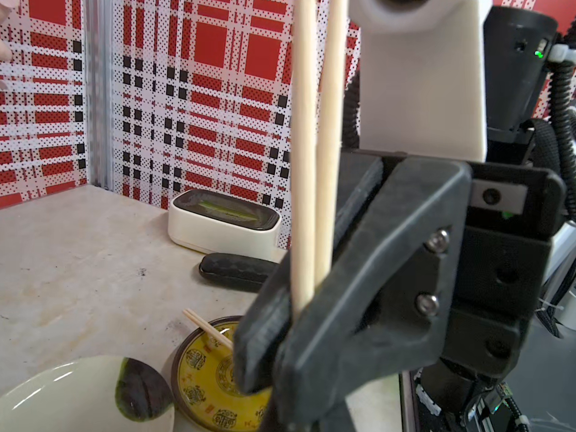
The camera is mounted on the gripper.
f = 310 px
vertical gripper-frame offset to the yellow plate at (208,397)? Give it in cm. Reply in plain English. Approximately 21.5 centimeters down.
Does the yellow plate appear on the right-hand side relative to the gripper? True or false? False
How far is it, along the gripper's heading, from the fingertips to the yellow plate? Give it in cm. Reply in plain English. Around 13.9 centimeters to go.
